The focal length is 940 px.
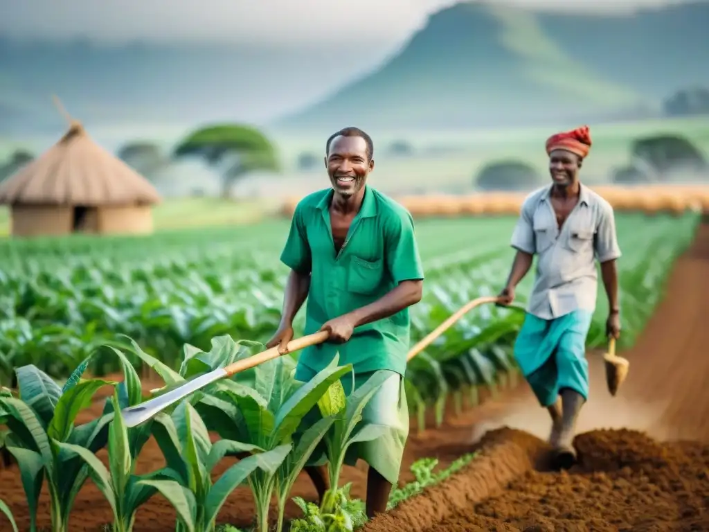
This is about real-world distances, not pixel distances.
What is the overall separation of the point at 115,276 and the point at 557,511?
8413 millimetres

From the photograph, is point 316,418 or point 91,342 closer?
point 316,418

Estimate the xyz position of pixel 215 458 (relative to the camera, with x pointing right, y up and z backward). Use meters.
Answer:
(-0.43, -0.60, -2.94)

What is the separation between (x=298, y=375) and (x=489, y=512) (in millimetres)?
1081

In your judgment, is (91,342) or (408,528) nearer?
(408,528)

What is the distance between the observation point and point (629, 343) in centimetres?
891

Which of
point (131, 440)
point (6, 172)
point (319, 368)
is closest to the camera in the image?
point (131, 440)

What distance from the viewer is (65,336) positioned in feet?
21.8

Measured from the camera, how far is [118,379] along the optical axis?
22.9 ft

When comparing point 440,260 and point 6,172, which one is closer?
point 440,260

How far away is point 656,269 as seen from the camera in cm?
1406

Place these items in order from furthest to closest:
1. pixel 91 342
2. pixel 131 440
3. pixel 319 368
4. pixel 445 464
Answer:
pixel 91 342
pixel 445 464
pixel 319 368
pixel 131 440

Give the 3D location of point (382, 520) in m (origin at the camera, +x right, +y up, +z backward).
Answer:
(0.10, -0.93, -3.43)

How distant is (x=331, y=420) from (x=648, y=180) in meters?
77.5

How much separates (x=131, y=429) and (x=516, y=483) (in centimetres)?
225

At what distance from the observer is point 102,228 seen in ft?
101

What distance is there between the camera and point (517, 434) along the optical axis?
5305 millimetres

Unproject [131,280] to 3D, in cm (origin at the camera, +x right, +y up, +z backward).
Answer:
(-269, -17, -1137)

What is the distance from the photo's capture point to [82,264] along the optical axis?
44.5 feet

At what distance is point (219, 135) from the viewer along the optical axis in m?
64.6

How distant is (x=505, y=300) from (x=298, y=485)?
1537 mm

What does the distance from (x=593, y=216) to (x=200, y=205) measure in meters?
57.5

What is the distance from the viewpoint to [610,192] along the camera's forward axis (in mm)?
45188
